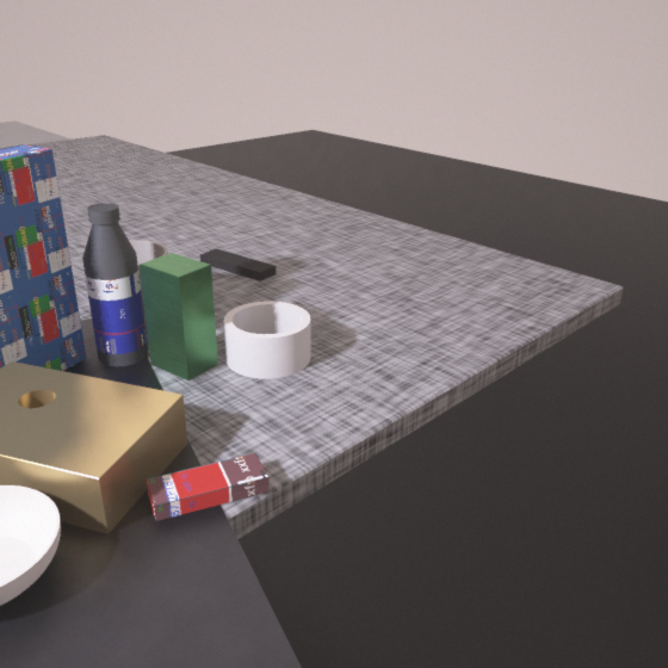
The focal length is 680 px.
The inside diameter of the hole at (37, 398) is 30 mm.
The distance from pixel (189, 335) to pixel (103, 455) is 205 mm.
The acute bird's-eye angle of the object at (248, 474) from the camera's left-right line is 24°.
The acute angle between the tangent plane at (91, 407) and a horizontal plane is 0°.
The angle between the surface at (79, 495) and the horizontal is 90°.
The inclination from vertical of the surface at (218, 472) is 90°.
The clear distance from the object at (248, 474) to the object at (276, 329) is 153 mm.
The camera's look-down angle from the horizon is 26°.
